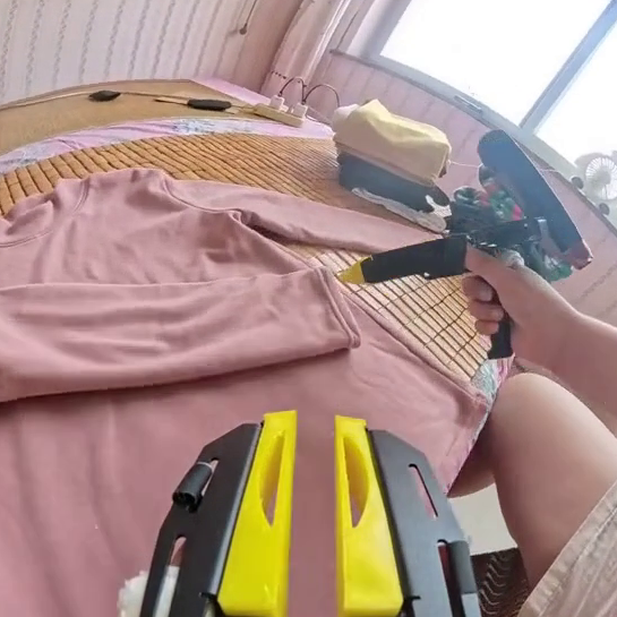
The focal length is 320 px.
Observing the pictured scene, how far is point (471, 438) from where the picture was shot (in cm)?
30.1

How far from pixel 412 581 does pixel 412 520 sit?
0.72 inches

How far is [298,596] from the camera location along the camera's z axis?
14.4 centimetres

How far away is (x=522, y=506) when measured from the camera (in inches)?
10.28

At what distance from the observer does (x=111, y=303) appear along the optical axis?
258mm

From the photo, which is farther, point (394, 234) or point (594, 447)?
point (394, 234)

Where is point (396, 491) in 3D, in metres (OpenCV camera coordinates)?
(0.025, 0.049, 0.074)

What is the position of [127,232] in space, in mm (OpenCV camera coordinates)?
(-212, -103, 353)

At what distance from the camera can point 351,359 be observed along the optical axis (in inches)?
12.00

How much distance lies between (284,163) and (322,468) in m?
0.66

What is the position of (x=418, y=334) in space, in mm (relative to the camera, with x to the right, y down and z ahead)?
(140, 29, 396)

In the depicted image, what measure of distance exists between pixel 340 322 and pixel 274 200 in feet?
0.94

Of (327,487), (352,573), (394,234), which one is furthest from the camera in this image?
(394,234)

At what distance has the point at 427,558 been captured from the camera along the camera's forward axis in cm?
5.3

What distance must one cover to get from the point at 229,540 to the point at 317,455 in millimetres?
176

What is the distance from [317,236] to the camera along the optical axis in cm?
45.6

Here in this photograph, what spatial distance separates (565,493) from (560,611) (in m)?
0.12

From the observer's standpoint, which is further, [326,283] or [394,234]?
[394,234]

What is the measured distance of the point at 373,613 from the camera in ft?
0.14

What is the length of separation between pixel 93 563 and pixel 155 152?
0.66m

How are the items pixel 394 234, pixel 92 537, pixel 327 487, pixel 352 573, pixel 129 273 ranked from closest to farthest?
pixel 352 573
pixel 92 537
pixel 327 487
pixel 129 273
pixel 394 234

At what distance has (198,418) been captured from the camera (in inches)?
8.42

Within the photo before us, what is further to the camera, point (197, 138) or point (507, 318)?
point (197, 138)
